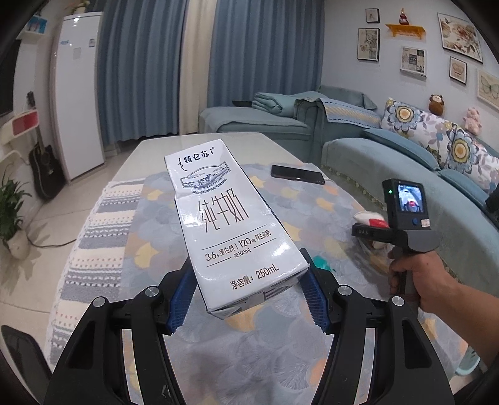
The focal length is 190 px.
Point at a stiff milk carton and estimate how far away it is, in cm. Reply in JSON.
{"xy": [231, 224], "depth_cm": 11.0}
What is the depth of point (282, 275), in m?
0.090
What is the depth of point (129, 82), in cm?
141.6
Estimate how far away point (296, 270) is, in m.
0.091
